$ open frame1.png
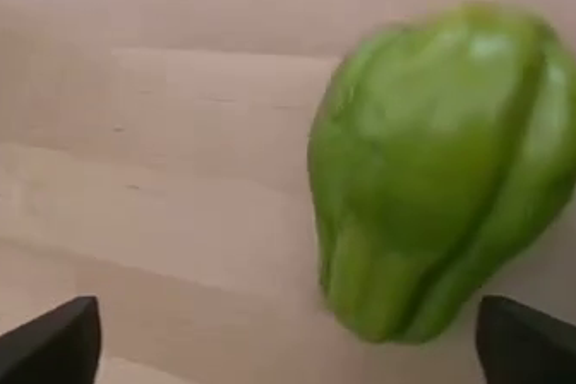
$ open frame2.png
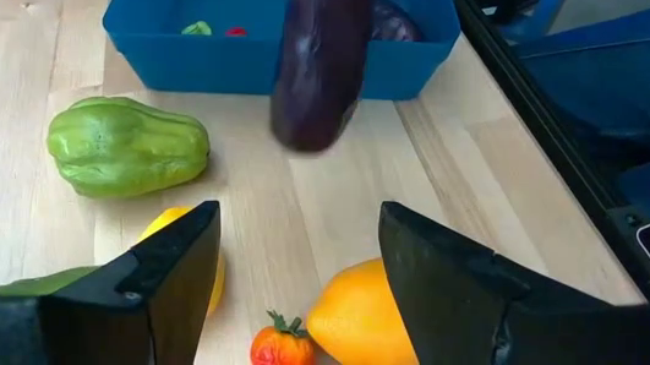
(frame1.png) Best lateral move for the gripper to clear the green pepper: left.
